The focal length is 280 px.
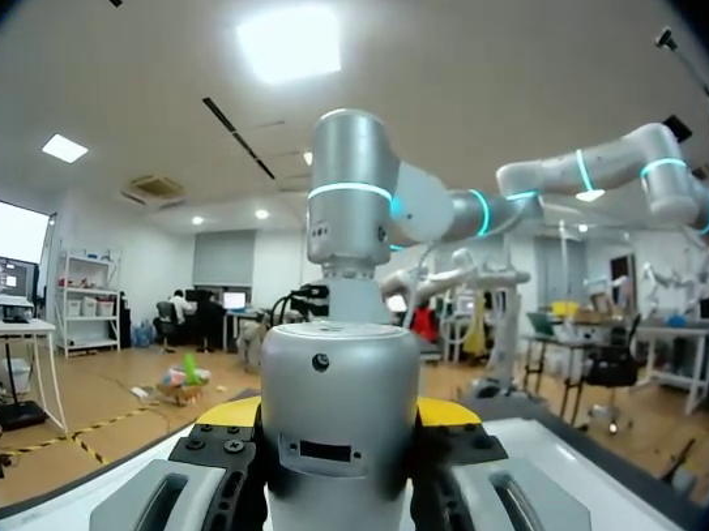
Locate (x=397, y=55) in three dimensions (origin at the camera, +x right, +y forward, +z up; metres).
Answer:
(0.322, 1.539, 1.505)

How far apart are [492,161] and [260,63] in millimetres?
2658

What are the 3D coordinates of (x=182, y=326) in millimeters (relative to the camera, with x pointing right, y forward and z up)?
(-3080, 4181, -1068)

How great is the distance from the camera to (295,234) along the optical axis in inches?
191.99

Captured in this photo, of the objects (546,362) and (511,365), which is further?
(546,362)

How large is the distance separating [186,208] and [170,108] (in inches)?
102.19

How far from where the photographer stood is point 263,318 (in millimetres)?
4356

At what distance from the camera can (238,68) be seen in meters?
1.552

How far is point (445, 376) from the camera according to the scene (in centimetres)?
331.4

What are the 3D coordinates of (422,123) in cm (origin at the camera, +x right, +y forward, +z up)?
(65.3, 234.0, 136.1)

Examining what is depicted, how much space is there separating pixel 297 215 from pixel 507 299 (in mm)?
3776

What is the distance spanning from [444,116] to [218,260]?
448.8 centimetres

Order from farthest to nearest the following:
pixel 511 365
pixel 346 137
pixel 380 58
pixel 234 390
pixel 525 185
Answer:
1. pixel 234 390
2. pixel 511 365
3. pixel 380 58
4. pixel 525 185
5. pixel 346 137

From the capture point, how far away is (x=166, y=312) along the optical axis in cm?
406.3

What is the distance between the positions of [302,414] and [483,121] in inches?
111.49

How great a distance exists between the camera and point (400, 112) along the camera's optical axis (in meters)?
2.210

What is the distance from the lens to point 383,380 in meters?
0.069

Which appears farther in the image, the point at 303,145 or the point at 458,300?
the point at 458,300

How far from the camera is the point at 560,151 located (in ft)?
7.552

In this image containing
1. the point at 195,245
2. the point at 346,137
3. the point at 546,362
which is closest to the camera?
the point at 346,137

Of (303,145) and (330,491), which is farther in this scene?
(303,145)

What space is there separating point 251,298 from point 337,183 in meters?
4.798

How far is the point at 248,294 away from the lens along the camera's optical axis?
4.694 metres
